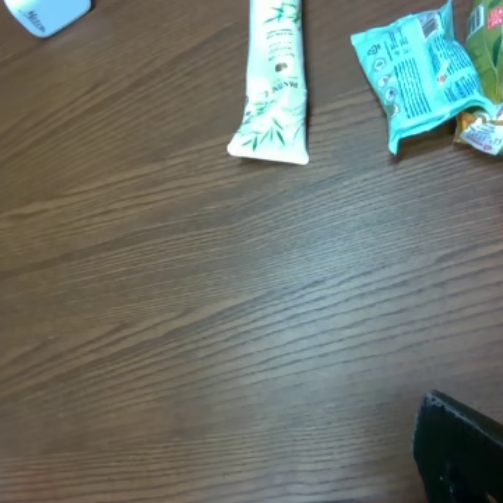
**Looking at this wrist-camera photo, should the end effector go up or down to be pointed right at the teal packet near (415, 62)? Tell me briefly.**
Move up in the image.

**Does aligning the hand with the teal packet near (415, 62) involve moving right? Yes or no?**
Yes.

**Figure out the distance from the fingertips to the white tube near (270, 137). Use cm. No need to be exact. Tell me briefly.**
Looks like 35 centimeters.

